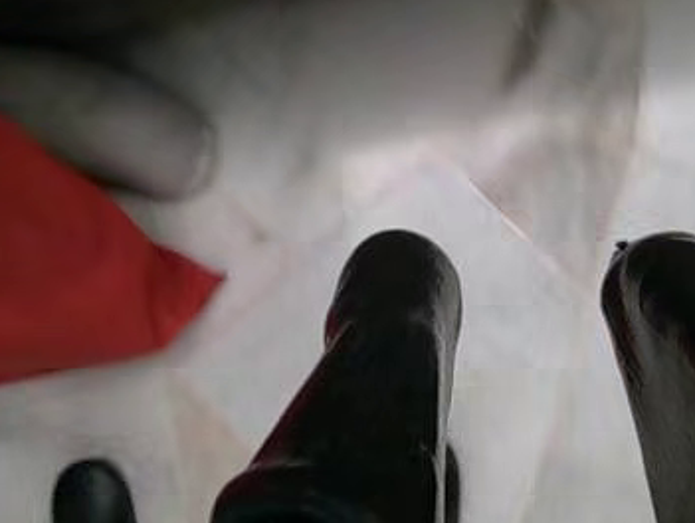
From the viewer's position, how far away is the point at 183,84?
0.729 meters

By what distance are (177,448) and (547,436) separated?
300 millimetres

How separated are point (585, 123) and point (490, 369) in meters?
0.209

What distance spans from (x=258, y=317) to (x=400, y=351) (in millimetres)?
604

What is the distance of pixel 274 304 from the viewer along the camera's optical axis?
2.200ft

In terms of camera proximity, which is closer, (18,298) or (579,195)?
(18,298)

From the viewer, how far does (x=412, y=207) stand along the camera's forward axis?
654 mm

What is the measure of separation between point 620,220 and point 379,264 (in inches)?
22.05

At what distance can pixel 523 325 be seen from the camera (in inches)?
24.56

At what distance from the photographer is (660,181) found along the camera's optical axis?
607 mm

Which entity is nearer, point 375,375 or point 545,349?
point 375,375

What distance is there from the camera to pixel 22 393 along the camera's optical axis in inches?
27.93

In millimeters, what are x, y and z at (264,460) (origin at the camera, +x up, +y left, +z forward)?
(-15, 6, 64)

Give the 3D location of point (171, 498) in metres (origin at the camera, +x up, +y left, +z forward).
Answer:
(-0.192, 0.143, 0.680)

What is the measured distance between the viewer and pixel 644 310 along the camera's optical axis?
0.087m

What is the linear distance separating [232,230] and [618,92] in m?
0.339

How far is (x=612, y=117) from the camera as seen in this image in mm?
619

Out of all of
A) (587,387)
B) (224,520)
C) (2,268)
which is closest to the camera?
(224,520)

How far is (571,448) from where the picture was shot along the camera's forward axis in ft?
2.004

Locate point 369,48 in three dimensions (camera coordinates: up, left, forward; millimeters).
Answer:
(187, -19, 693)

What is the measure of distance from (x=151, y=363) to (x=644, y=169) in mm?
432

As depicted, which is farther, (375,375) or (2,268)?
(2,268)

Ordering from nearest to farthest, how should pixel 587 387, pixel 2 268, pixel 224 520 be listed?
pixel 224 520, pixel 2 268, pixel 587 387
